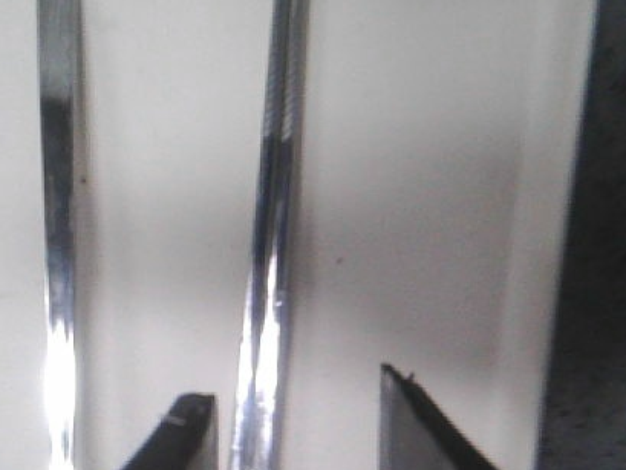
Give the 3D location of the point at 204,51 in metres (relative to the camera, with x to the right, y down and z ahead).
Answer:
(-0.025, -0.042, 0.173)

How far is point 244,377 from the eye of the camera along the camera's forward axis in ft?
0.606

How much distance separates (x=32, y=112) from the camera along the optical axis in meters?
0.175

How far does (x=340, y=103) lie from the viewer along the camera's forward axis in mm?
175

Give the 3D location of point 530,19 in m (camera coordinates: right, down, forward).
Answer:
(0.048, -0.048, 0.170)

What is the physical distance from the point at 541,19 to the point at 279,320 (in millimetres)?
91

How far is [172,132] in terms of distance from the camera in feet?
0.578

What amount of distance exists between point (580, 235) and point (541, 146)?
0.082 ft

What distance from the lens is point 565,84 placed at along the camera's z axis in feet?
0.544

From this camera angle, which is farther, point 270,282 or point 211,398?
point 270,282

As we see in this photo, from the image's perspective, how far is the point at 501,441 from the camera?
0.184m

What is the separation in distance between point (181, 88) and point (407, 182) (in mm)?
57

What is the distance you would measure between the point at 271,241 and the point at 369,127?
35 millimetres

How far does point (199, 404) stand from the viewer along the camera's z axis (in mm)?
106

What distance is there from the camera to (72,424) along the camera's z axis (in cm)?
18.8

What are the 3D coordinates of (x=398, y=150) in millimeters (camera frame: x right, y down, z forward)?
(20, -20, 176)

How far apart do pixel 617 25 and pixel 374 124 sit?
5.8 cm

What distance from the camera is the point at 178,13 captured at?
6.75 inches

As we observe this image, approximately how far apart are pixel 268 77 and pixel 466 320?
0.243ft

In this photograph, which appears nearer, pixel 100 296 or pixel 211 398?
pixel 211 398
